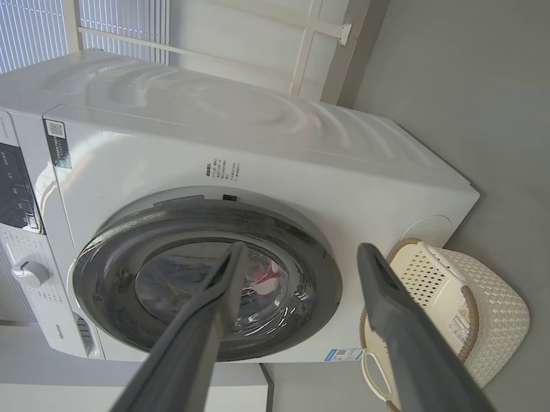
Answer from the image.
**In this picture, how far from the camera is the door at x=110, y=264? (Unit: cm)**
44.7

**The spot at pixel x=374, y=122 nearer to the lens than the spot at pixel x=258, y=338? (yes/no)**
no

**From where the camera sits, does the spot at pixel x=474, y=34 lie nearer than the spot at pixel x=140, y=47? (yes/no)**
yes

**The spot at pixel x=157, y=246 is how far from the camera? (Unit: cm)**
45.6

**farther from camera: the spot at pixel x=426, y=191 or the spot at pixel x=237, y=70?**
spot at pixel x=237, y=70

